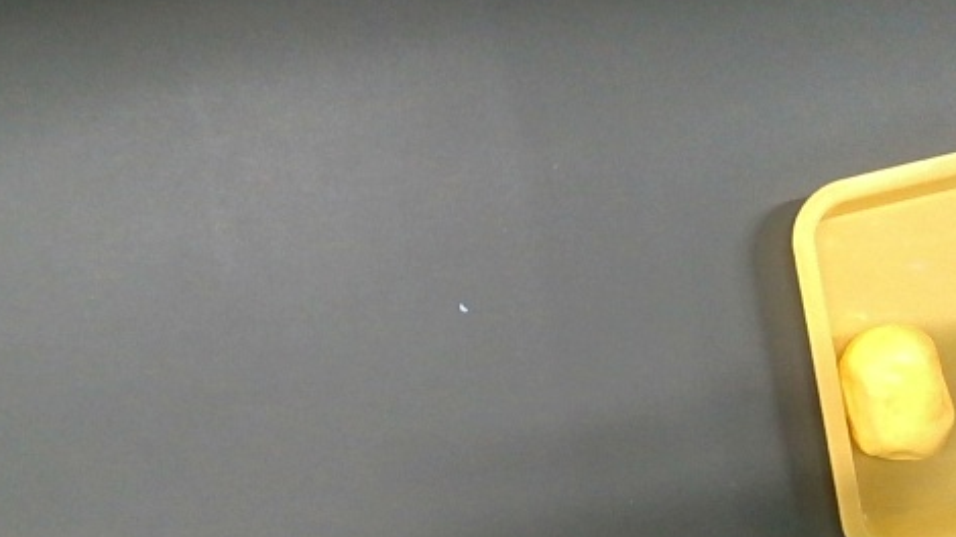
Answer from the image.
Which vertical rule-of-thirds line is the potato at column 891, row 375 nearer to: right or left?
Right.
If each half of the frame held a separate inventory, which half's inventory, left or right, would contain the tray at column 928, row 243?
Right.
